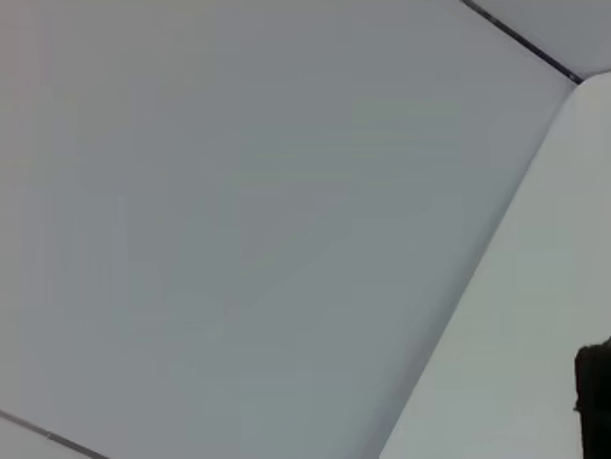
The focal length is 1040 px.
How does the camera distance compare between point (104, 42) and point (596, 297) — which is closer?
point (596, 297)

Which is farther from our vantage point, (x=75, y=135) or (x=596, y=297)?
(x=75, y=135)

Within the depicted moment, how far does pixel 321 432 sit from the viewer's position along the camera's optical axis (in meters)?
0.770

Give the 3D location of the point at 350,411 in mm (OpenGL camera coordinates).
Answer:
(33, -136, -777)

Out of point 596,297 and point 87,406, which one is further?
point 87,406

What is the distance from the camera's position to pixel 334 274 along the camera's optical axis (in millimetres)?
769

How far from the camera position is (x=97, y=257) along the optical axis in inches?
28.07

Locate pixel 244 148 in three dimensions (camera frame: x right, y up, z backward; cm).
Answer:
(-4.2, 5.7, -74.4)

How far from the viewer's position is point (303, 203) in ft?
2.493

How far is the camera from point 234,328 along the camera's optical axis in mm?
747

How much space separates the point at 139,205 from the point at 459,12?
0.279 m

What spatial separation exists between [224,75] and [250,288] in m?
0.150

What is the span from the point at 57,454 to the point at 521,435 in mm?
311

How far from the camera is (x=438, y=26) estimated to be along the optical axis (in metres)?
0.785

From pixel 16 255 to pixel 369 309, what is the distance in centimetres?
25.3

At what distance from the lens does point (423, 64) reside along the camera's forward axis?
2.571 ft

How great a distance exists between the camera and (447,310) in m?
0.797

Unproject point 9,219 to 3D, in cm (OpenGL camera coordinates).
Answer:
(-19.1, 0.6, -69.3)

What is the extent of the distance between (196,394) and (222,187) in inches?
5.76

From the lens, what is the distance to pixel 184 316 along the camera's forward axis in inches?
28.91

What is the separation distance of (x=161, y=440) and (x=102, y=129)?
0.217 meters
